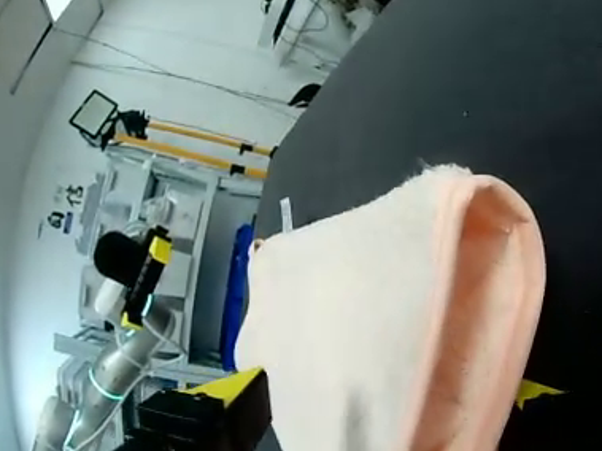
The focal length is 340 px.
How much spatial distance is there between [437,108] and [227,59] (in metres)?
2.584

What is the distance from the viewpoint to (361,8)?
7.624ft

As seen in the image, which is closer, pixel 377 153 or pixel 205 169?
pixel 377 153

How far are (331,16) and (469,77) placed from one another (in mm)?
2785

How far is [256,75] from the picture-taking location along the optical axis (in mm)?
2384

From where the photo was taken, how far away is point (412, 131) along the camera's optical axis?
197 mm

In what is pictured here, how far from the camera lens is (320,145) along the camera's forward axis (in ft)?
1.319

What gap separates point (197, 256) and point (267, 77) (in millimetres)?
1404

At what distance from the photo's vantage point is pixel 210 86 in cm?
232.0

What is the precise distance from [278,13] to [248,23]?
2.603 ft

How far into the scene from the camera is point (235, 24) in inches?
92.63

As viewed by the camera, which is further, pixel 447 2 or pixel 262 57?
pixel 262 57

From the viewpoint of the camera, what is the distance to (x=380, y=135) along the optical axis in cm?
24.3

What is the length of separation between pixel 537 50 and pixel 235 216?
2166 mm

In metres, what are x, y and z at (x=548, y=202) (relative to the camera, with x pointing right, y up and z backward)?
(0.084, 0.010, -0.092)

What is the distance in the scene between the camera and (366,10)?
2.306 metres

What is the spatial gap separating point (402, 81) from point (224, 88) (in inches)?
94.58

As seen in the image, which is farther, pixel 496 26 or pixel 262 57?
pixel 262 57

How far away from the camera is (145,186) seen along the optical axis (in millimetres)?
2018

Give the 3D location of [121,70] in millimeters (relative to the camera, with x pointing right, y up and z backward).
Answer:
(-1477, 1222, -2169)

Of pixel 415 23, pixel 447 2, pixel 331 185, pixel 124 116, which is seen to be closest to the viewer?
pixel 447 2

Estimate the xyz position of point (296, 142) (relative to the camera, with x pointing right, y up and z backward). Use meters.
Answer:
(-0.012, 0.141, -0.558)

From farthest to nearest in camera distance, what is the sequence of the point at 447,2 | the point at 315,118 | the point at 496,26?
the point at 315,118 > the point at 447,2 > the point at 496,26
